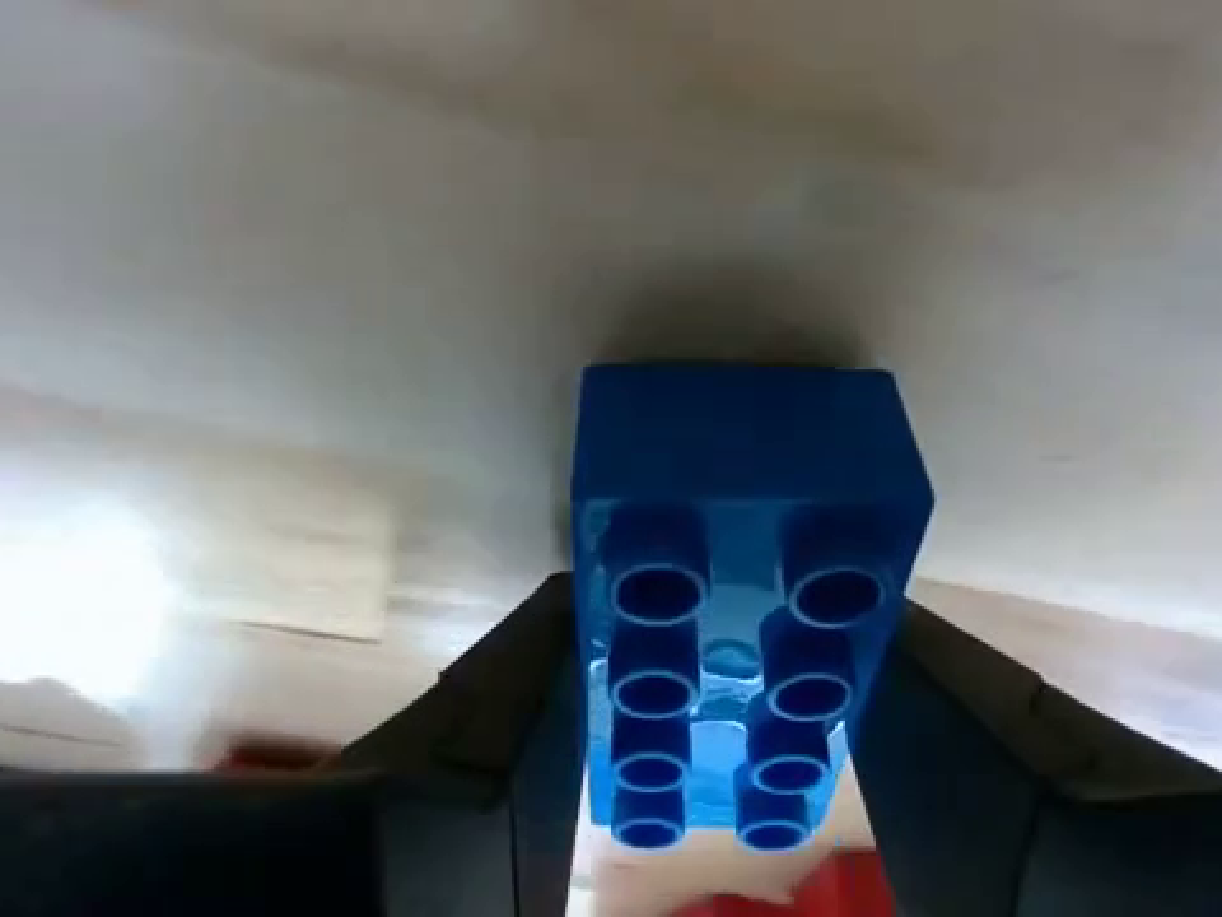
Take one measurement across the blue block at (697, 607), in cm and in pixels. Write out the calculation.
True size ~ 3.0 cm
Edges: (576, 607), (902, 607)
Size in pixels = 902 - 576 = 326 px
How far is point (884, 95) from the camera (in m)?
0.07
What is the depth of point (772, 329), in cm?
9.0
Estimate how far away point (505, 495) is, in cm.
10.8
